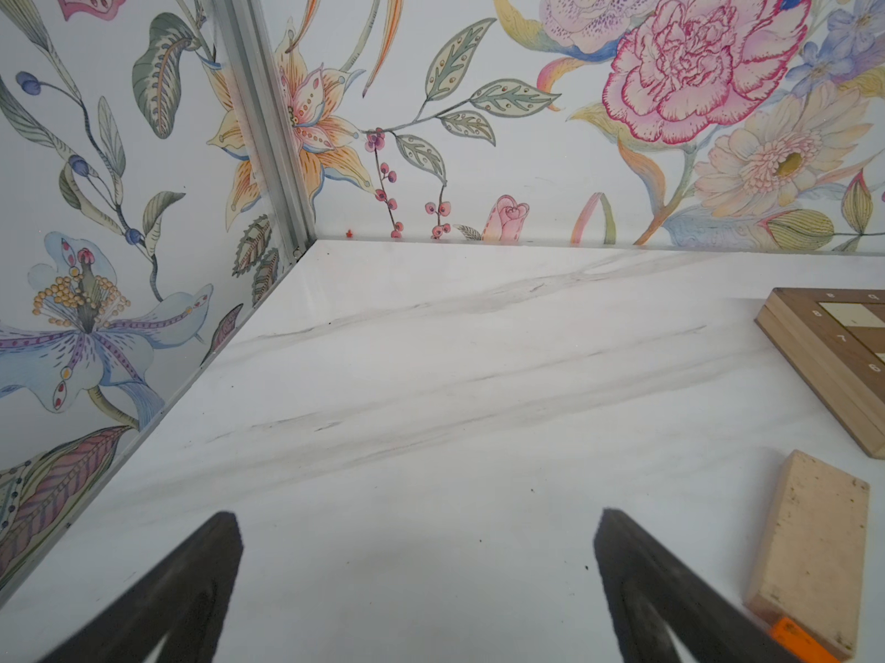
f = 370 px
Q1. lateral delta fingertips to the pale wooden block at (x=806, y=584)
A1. I'd say 0.166 m right.

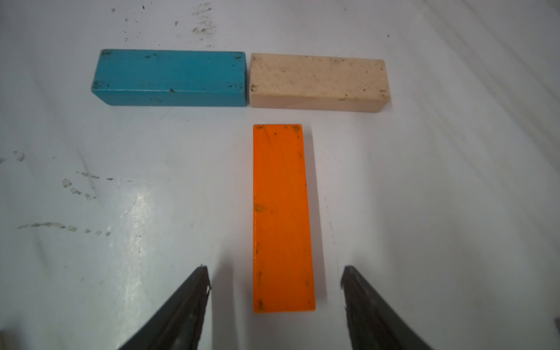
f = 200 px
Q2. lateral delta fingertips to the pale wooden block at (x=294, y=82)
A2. I'd say 0.012 m right.

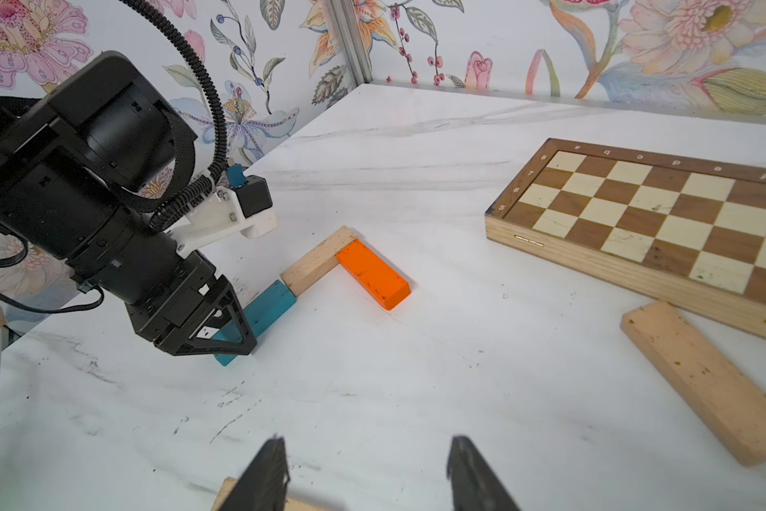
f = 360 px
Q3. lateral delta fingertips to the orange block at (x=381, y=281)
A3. I'd say 0.014 m right.

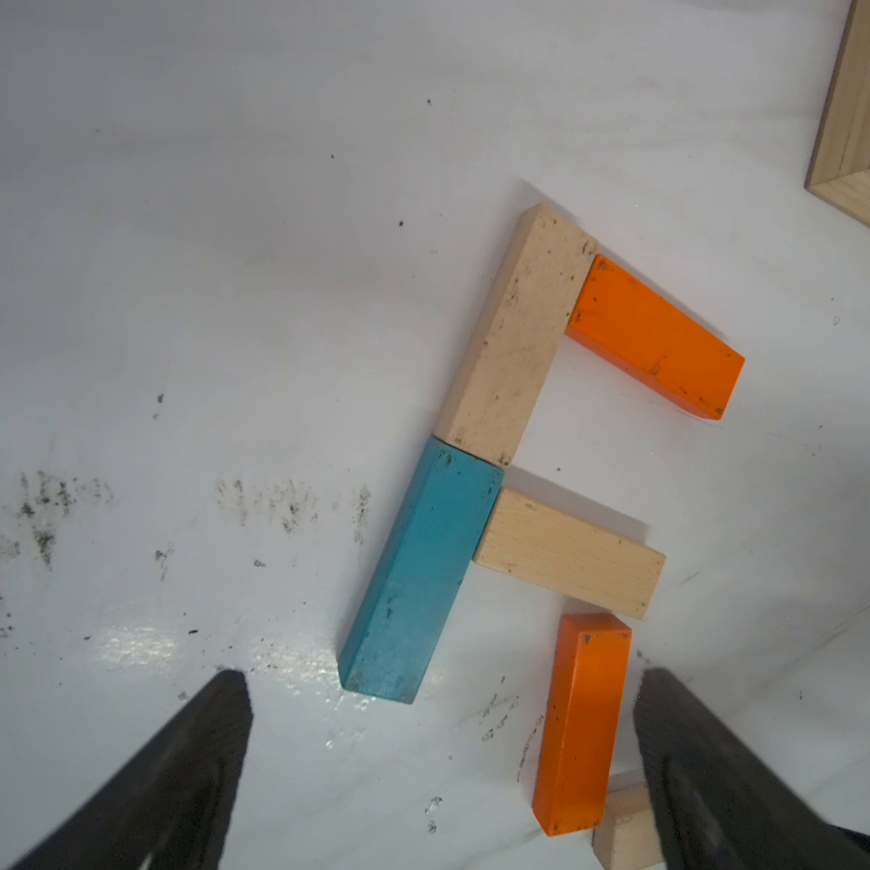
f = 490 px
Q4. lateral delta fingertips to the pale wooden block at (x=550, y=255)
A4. I'd say 0.039 m right.

